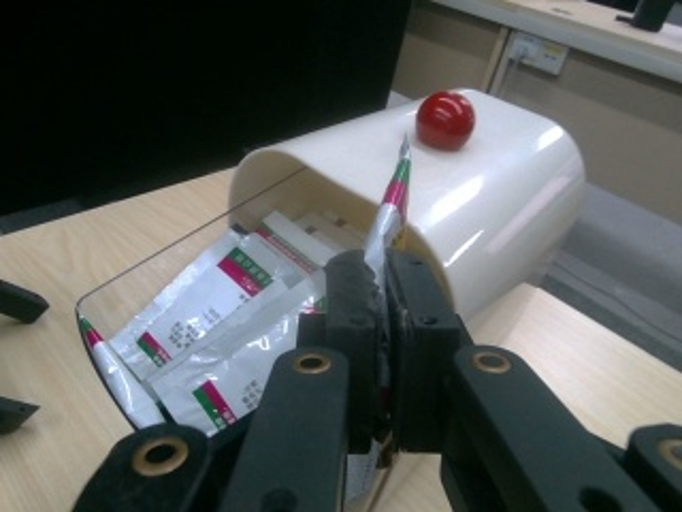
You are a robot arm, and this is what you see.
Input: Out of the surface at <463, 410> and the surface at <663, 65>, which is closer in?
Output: the surface at <463, 410>
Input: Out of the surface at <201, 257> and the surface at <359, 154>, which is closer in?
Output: the surface at <359, 154>
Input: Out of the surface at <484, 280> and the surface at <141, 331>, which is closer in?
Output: the surface at <484, 280>
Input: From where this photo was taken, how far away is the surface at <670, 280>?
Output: 165.4 cm
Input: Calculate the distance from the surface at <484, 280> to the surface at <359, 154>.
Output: 7.0 cm
